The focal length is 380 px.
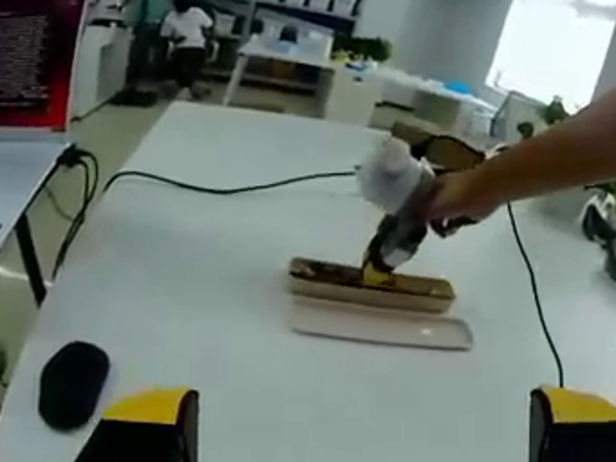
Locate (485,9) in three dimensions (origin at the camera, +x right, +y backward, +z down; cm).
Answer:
(231.6, -422.9, -308.7)

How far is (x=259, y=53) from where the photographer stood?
3026 mm

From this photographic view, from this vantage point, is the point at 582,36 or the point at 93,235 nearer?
the point at 93,235

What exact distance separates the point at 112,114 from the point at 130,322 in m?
3.593

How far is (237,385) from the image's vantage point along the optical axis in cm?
36.0

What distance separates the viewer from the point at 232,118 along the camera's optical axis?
3.660 ft

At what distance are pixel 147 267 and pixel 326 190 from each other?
1.387ft

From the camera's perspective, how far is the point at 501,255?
2.260 feet

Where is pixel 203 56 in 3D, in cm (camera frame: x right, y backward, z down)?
(-129.4, -403.6, -198.5)

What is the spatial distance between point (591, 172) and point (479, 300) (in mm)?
308

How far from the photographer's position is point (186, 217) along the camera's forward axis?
0.605m

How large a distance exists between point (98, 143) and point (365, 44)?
2.621 meters

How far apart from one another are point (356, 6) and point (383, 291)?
5863mm

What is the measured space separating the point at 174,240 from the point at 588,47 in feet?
12.470

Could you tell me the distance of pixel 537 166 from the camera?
32.4 centimetres

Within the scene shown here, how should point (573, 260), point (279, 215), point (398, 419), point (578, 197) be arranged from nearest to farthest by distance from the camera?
point (398, 419) → point (279, 215) → point (573, 260) → point (578, 197)

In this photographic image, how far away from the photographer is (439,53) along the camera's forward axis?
540.2 cm

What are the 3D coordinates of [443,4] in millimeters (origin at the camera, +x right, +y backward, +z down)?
(2053, -5152, -3709)

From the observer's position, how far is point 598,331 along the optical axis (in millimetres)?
507

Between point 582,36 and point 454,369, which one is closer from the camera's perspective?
point 454,369

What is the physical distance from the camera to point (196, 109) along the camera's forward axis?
3.739 ft

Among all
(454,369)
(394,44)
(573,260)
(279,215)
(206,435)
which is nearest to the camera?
(206,435)

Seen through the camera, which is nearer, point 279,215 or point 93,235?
point 93,235
